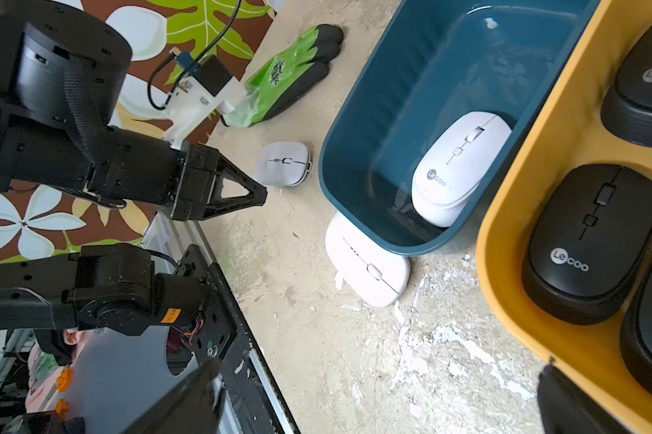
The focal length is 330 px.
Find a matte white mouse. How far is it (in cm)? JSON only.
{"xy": [449, 172], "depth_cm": 26.0}
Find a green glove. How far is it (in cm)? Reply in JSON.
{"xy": [298, 67], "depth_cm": 46.7}
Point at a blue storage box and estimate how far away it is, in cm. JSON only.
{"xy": [494, 11], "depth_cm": 31.0}
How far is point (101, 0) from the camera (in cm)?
49.4
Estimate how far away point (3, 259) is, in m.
0.55
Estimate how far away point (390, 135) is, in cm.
34.4
